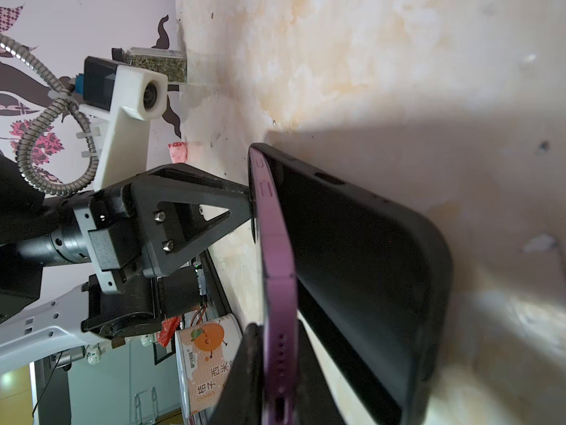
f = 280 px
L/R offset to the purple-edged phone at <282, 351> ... Right 3 millimeters.
